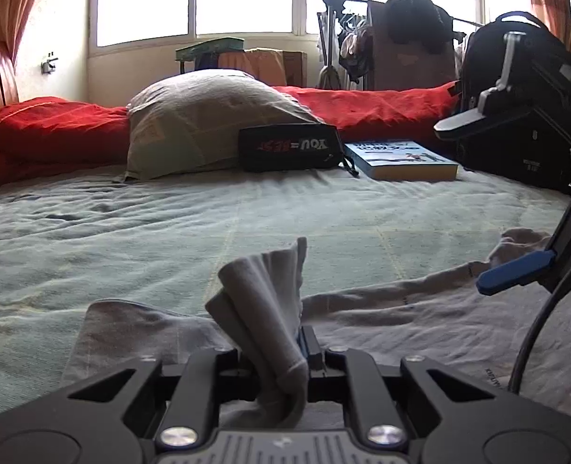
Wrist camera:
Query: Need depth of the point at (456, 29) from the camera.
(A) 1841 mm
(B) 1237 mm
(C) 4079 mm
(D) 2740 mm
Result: A
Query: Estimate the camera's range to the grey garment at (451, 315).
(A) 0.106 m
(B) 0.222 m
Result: B
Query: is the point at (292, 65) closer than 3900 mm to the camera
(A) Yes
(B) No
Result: A
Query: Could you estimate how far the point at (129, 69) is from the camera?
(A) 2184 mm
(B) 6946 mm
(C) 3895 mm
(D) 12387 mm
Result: A
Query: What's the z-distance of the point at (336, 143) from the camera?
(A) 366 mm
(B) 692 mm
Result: B
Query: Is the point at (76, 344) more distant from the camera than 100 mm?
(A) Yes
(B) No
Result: A
